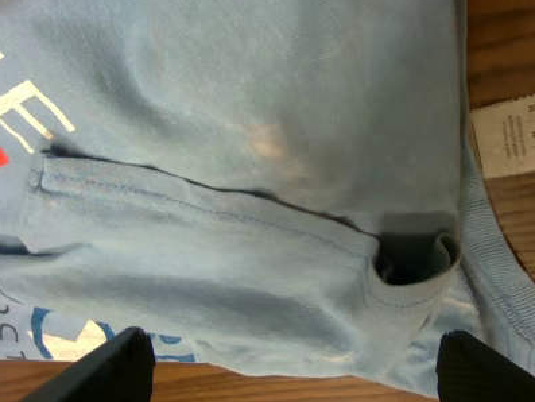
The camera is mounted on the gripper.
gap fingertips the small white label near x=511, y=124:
101 millimeters
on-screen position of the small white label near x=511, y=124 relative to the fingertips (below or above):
above
